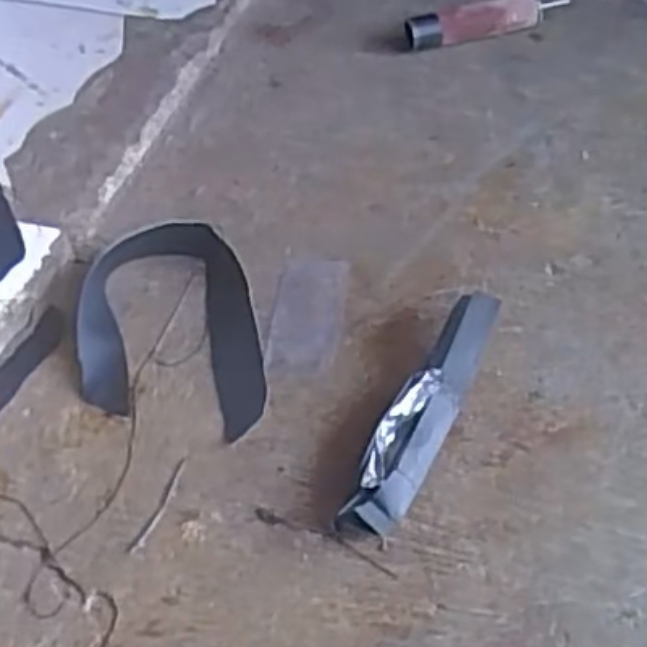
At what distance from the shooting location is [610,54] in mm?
839

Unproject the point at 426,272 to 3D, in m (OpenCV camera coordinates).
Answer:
(0.076, -0.038, 0.678)

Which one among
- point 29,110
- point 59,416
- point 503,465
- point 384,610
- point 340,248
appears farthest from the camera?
point 29,110

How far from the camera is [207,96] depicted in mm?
856

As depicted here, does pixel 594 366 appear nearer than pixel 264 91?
Yes

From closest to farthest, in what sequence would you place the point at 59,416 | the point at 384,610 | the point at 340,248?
the point at 384,610, the point at 59,416, the point at 340,248

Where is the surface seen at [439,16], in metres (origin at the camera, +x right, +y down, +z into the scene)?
(0.109, -0.290, 0.853)

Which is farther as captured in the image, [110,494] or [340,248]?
[340,248]

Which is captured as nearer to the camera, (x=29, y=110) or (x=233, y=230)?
(x=233, y=230)

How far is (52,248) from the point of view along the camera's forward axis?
0.72 meters

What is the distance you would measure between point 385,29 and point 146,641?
61.3cm

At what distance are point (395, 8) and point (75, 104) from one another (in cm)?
32.9

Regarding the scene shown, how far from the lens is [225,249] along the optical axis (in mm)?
706

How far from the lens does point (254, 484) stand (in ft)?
1.91

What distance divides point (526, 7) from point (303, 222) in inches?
13.08

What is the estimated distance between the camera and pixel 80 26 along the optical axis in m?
0.93

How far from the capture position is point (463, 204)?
72.1cm

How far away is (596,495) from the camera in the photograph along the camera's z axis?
54.9 centimetres

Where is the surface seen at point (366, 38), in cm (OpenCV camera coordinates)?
(4.2, -28.3, 89.8)

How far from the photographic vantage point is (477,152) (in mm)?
768

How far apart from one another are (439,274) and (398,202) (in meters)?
0.09

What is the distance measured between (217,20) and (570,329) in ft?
1.69

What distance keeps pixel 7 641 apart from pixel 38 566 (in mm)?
45
